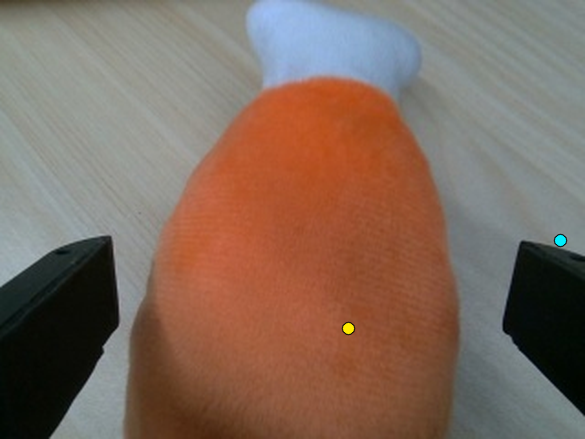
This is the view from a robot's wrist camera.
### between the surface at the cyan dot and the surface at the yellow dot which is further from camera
For the surface at the cyan dot versus the surface at the yellow dot, the deeper object is the surface at the cyan dot.

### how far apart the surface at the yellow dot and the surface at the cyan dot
The 3D distance between the surface at the yellow dot and the surface at the cyan dot comes to 9.5 centimetres.

